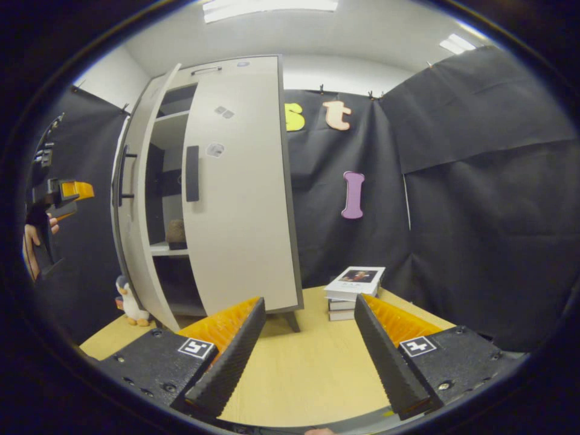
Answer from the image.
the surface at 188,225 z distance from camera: 420 millimetres
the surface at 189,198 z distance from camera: 396 millimetres
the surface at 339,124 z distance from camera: 1018 millimetres
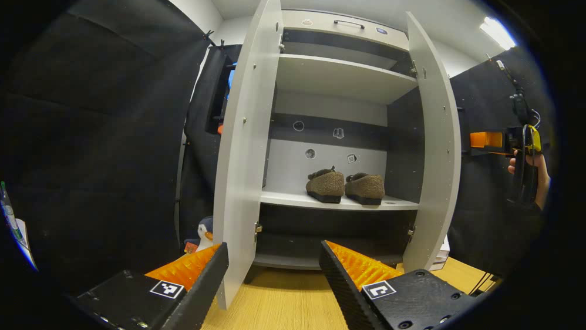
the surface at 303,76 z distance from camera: 551 millimetres
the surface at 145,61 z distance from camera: 500 millimetres
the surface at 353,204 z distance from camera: 442 millimetres
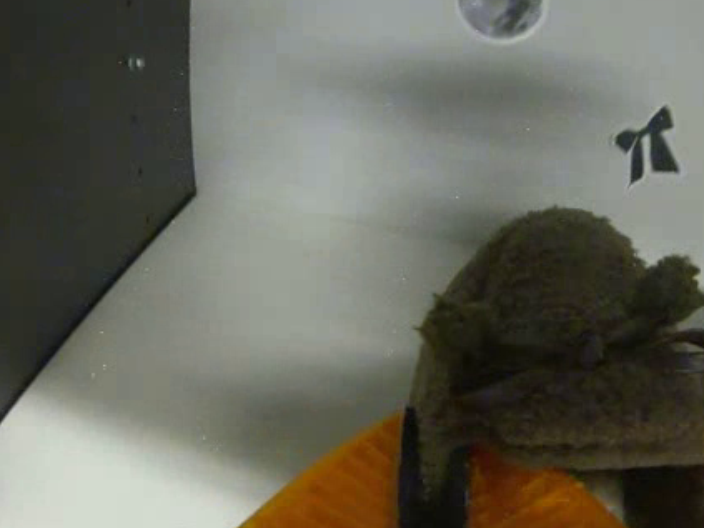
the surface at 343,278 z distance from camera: 272 millimetres
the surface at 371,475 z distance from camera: 113 millimetres
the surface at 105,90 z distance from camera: 195 millimetres
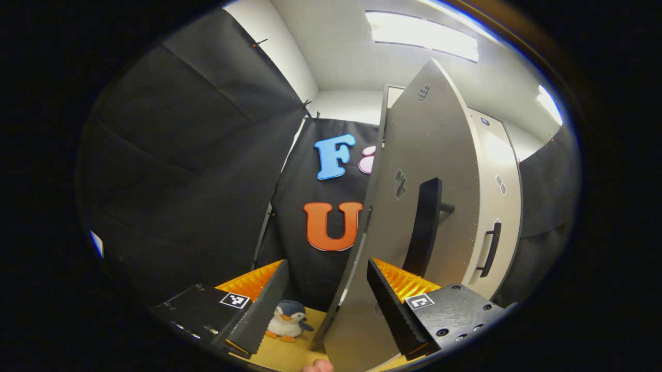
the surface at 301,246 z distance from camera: 782 millimetres
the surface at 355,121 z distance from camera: 1027 millimetres
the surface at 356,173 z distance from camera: 895 millimetres
